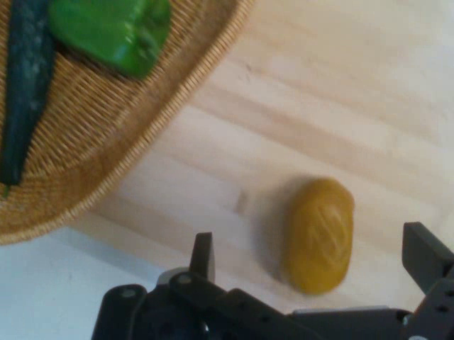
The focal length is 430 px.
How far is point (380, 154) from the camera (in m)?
0.347
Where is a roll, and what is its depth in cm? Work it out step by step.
Position in the image: (320, 236)
Edges: (313, 294), (323, 178)
Apparent size = sqrt((323 - 313)^2 + (294 - 178)^2) = 116 px
Physical size ≈ 8.6 cm
Distance from the camera = focal length * physical size / apparent size = 430 * 8.6 / 116 = 31.9 cm
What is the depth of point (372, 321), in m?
0.104
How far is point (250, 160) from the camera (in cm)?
35.5
